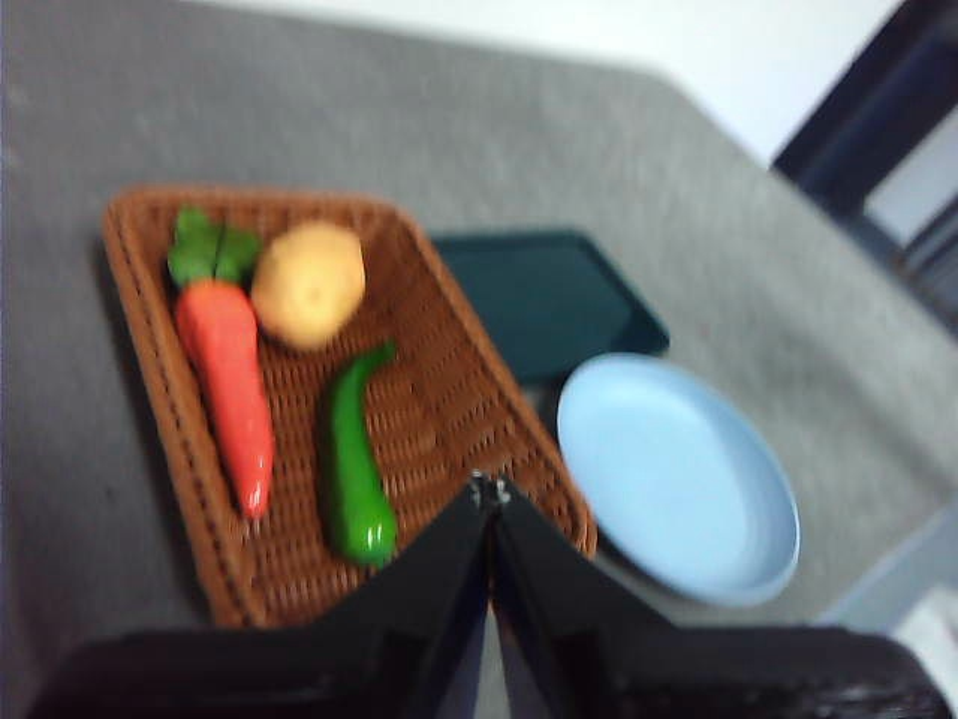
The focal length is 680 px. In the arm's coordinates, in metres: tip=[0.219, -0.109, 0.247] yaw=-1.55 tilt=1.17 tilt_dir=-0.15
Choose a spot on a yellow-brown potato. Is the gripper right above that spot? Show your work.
Yellow-brown potato: at (310, 283)
Going straight down, the gripper lands: below the picture
Error right in the picture ≈ -0.044 m
Error up in the picture ≈ 0.234 m
Picture right, in the arm's axes = (cos(yaw), sin(yaw)) = (cos(-1.55), sin(-1.55)) = (0.021, -1.000)
Picture up, in the arm's axes = (-sin(yaw), cos(yaw)) = (1.000, 0.021)
Move = error right × picture right + error up × picture up = -0.044 × (0.021, -1.000) + 0.234 × (1.000, 0.021) = (0.233, 0.049) m
Target = tip + move = (0.219, -0.109) + (0.233, 0.049) = (0.452, -0.060) m
Distance to move = √(0.233² + 0.049²) = 0.238 m
Lined up (within 0.02 m)? 0.238 ≥ 0.02, so no
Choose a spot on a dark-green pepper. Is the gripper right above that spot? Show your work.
Dark-green pepper: at (352, 466)
Going straight down, the gripper lands: below the picture
Error right in the picture ≈ 0.000 m
Error up in the picture ≈ 0.139 m
Picture right, in the arm's axes = (cos(yaw), sin(yaw)) = (cos(-1.55), sin(-1.55)) = (0.021, -1.000)
Picture up, in the arm's axes = (-sin(yaw), cos(yaw)) = (1.000, 0.021)
Move = error right × picture right + error up × picture up = 0.000 × (0.021, -1.000) + 0.139 × (1.000, 0.021) = (0.139, 0.003) m
Target = tip + move = (0.219, -0.109) + (0.139, 0.003) = (0.358, -0.106) m
Distance to move = √(0.139² + 0.003²) = 0.139 m
Lined up (within 0.02 m)? 0.139 ≥ 0.02, so no
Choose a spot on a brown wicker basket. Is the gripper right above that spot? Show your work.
Brown wicker basket: at (166, 435)
Going straight down, the gripper lands: below the picture
Error right in the picture ≈ -0.084 m
Error up in the picture ≈ 0.123 m
Picture right, in the arm's axes = (cos(yaw), sin(yaw)) = (cos(-1.55), sin(-1.55)) = (0.021, -1.000)
Picture up, in the arm's axes = (-sin(yaw), cos(yaw)) = (1.000, 0.021)
Move = error right × picture right + error up × picture up = -0.084 × (0.021, -1.000) + 0.123 × (1.000, 0.021) = (0.121, 0.087) m
Target = tip + move = (0.219, -0.109) + (0.121, 0.087) = (0.340, -0.022) m
Distance to move = √(0.121² + 0.087²) = 0.149 m
Lined up (within 0.02 m)? 0.149 ≥ 0.02, so no
